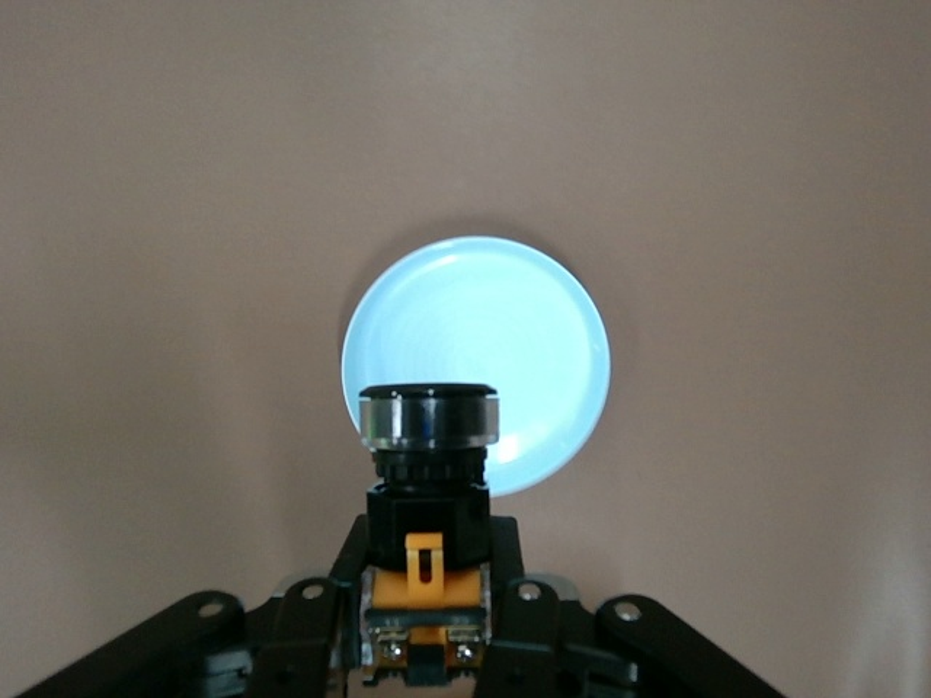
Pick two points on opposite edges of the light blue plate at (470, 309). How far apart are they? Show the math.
Real size ≈ 18.4 cm
Opposite edges: (362, 298), (599, 413)
Size in pixels = √((599 - 362)² + (413 - 298)²) = 263 px
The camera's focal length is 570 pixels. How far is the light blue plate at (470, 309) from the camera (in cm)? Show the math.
Distance = focal length × real size / size in pixels = 570 × 18.4 / 263 = 39.9 cm
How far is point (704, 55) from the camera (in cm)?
36.4
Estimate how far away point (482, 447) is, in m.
0.138
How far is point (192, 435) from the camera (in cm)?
40.3
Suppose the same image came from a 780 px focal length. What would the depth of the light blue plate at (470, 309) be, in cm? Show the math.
Distance = focal length × real size / size in pixels = 780 × 18.4 / 263 = 54.6 cm
